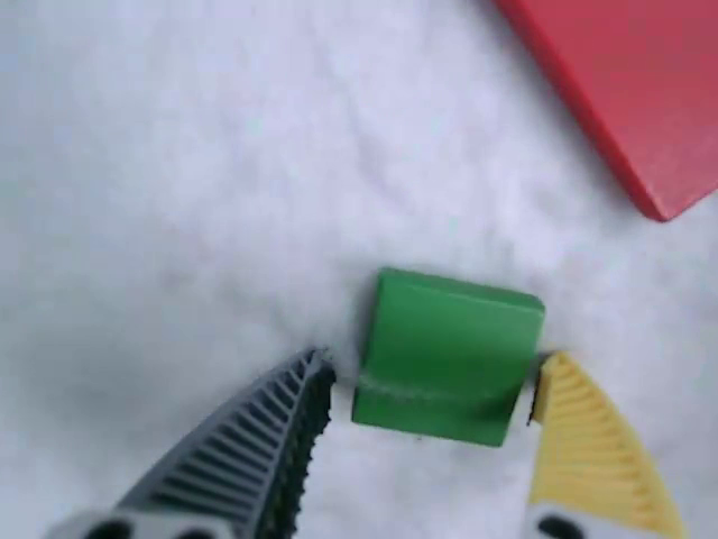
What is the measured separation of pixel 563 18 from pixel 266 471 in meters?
0.095

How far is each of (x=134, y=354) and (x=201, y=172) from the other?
0.047 metres

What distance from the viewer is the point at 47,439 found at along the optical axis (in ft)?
0.420

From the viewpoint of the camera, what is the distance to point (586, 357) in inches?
4.70

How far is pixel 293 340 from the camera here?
118 millimetres

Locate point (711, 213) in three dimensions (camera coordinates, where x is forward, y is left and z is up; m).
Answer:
(0.109, -0.076, 0.012)

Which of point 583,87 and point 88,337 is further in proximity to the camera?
point 88,337

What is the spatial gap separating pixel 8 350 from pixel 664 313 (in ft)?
0.502

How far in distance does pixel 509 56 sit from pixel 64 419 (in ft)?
0.433

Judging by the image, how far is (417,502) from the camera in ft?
0.435

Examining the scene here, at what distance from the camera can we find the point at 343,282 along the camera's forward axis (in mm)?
114

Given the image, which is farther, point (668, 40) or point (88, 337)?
point (88, 337)

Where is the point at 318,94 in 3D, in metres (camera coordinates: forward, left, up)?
(0.102, 0.008, 0.036)

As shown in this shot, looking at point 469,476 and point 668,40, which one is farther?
point 469,476

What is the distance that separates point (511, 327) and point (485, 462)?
0.134 ft

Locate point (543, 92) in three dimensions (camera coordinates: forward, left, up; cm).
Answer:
(10.2, -3.7, 3.6)

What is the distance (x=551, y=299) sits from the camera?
115 mm

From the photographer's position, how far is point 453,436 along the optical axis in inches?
4.68

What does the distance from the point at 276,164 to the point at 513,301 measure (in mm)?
58

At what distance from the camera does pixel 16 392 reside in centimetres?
12.4

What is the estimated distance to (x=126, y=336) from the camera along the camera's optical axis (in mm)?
119
